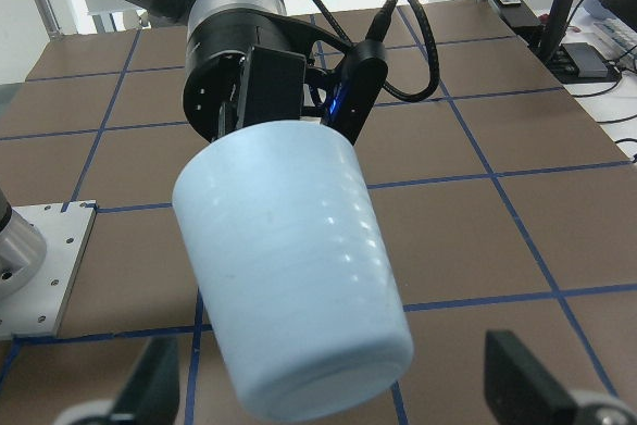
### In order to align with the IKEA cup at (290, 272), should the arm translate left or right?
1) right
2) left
2)

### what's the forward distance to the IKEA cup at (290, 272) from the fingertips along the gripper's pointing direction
0.014 m.

